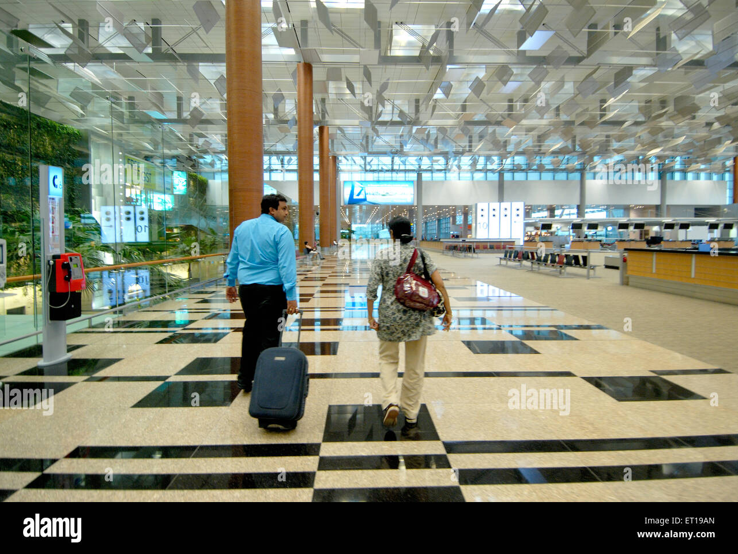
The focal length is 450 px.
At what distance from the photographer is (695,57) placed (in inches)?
682

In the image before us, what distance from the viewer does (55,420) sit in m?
3.31

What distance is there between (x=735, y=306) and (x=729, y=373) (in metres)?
5.66

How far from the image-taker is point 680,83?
21250 millimetres

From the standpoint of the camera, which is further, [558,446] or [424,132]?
[424,132]

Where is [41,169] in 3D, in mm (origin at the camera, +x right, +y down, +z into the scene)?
(-3293, -1075, 4523)

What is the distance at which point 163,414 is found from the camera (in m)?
3.46

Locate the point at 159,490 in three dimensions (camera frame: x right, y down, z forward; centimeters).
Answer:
(-111, 113, 239)

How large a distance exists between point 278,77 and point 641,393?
21.7 metres

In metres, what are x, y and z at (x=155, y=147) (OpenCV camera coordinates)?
(-4.64, -2.81, 9.78)

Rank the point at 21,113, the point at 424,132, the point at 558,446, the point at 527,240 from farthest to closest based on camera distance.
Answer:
the point at 527,240 > the point at 424,132 > the point at 21,113 > the point at 558,446

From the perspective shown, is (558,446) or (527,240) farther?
(527,240)

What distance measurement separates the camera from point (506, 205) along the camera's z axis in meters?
35.1

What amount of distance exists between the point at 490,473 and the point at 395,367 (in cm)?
97

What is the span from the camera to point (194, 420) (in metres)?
3.33

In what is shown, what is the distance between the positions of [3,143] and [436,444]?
558 cm

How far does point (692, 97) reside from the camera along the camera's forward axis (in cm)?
2164

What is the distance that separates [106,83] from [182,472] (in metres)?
23.0

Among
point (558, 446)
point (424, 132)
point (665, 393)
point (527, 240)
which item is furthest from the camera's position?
point (527, 240)

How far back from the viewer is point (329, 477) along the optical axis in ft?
8.32

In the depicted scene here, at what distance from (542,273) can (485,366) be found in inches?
529

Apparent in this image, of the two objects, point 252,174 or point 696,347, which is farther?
point 252,174

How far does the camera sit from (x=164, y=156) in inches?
405
